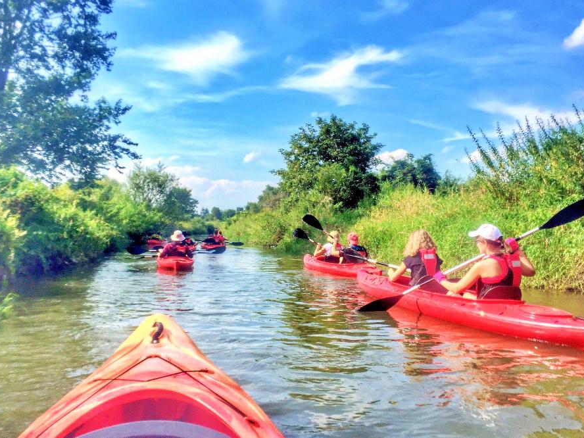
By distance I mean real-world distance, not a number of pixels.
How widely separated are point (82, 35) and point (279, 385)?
19167mm

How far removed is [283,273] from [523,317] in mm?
8172

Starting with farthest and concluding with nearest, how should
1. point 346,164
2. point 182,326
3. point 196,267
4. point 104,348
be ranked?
point 346,164
point 196,267
point 182,326
point 104,348

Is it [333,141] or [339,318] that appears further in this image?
[333,141]

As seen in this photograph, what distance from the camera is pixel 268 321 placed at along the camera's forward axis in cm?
673

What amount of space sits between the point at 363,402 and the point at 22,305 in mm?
6010

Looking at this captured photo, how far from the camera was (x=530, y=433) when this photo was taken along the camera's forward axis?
3.20m

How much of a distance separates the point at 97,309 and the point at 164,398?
18.0ft

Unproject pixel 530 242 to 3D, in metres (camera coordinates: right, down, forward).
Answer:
(4.21, 0.41, 8.83)

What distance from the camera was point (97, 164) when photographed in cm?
1972

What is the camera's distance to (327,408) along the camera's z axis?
143 inches

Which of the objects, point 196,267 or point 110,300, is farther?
point 196,267

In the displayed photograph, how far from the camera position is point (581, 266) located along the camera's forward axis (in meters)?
8.00

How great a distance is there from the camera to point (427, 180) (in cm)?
3679

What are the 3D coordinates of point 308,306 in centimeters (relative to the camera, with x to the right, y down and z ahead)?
(26, 139, 800)

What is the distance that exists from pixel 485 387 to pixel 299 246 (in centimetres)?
1844

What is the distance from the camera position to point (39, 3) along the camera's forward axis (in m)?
18.0

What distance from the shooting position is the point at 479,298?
615cm

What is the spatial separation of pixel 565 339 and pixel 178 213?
134 ft

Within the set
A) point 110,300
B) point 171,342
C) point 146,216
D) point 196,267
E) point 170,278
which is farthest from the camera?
point 146,216

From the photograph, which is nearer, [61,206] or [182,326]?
[182,326]

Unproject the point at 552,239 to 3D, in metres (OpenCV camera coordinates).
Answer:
(4.38, 0.35, 8.40)

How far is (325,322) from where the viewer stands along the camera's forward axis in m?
6.70
